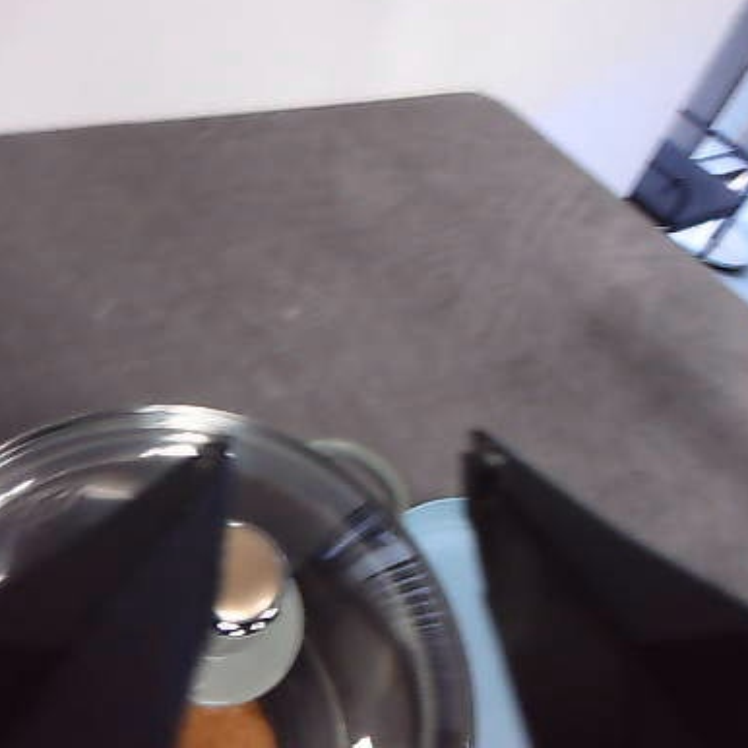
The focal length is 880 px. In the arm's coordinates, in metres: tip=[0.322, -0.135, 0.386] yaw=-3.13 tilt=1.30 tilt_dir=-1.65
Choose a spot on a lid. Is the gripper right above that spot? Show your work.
Lid: at (6, 537)
Going straight down, the gripper lands: below the image
Gap right in the image: about -0.076 m
Gap up in the image: about 0.149 m
Image right, in the arm's axes = (cos(yaw), sin(yaw)) = (cos(-3.13), sin(-3.13)) = (-1.000, -0.012)
Image up, in the arm's axes = (-sin(yaw), cos(yaw)) = (0.012, -1.000)
Move = gap right * image right + gap up * image up = -0.076 * (-1.000, -0.012) + 0.149 * (0.012, -1.000) = (0.078, -0.148) m
Target = tip + move = (0.322, -0.135) + (0.078, -0.148) = (0.400, -0.283) m
Distance to move = sqrt(0.078^2 + (-0.148)^2) = 0.167 m
Lined up (within 0.02 m)? 0.167 >= 0.02, so no
